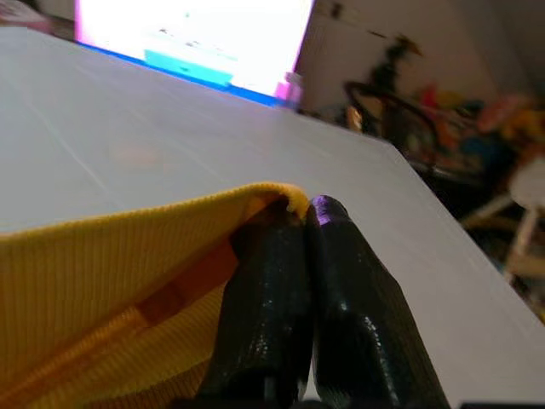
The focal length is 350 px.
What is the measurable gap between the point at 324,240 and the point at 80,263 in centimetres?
5.0

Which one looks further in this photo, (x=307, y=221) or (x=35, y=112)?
(x=35, y=112)

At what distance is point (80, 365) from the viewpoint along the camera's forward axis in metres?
0.082

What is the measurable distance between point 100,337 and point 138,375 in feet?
0.042

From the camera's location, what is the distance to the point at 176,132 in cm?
43.1

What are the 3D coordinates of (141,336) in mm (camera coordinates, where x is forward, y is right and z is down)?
(84, -32, 33)

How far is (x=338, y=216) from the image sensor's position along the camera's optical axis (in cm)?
7.9

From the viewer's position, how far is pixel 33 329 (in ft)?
0.242

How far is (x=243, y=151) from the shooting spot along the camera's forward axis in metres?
0.439

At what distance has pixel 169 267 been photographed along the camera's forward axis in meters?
0.081

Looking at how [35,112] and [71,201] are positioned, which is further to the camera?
[35,112]

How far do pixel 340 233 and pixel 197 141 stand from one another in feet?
1.230

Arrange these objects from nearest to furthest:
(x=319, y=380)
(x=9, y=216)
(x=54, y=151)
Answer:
1. (x=319, y=380)
2. (x=9, y=216)
3. (x=54, y=151)

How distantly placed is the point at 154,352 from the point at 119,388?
0.45 inches

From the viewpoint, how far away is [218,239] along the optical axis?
8.3 centimetres

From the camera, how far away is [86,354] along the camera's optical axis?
0.082 m

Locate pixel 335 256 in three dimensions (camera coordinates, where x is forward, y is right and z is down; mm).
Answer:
(66, 12, 11)
